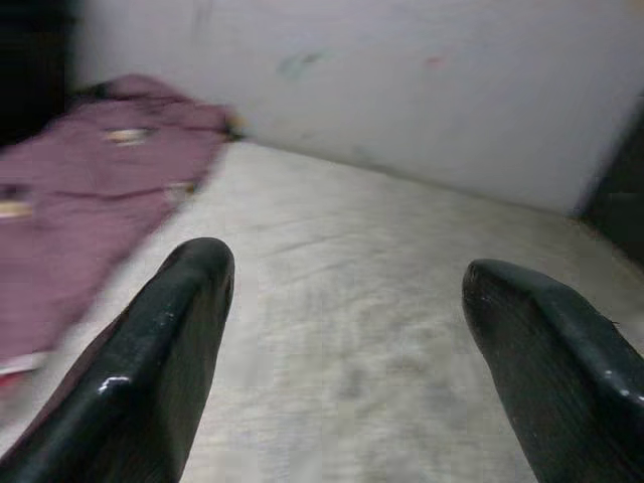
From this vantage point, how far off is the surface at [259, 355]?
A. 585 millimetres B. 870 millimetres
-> A.
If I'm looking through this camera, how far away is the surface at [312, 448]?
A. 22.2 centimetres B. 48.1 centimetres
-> B.
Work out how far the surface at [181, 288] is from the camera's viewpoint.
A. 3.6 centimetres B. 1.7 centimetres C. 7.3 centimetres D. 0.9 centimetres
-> C.
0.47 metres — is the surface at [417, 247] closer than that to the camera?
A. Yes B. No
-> B.
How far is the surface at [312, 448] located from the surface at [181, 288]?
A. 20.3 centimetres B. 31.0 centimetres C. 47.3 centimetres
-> C.
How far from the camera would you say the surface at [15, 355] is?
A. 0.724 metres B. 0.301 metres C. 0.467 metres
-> C.
